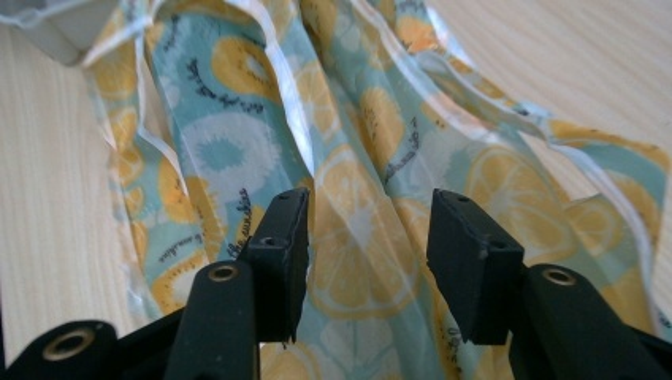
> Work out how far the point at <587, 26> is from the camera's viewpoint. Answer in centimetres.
24 cm from the camera.
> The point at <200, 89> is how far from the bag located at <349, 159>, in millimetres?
Roughly 88 mm.
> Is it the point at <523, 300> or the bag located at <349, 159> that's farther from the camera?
The bag located at <349, 159> is further away.
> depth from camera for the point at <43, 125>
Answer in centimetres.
Around 24 cm.
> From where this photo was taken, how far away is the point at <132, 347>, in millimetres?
Close to 59 mm.
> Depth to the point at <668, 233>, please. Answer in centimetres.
That's 18 cm.
